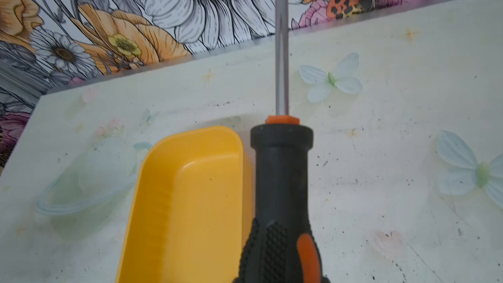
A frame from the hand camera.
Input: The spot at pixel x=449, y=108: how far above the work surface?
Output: It's 0.0 cm up.
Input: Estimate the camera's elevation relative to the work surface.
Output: The camera is at 30.8 cm.
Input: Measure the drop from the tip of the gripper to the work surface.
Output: I'd estimate 20.6 cm.
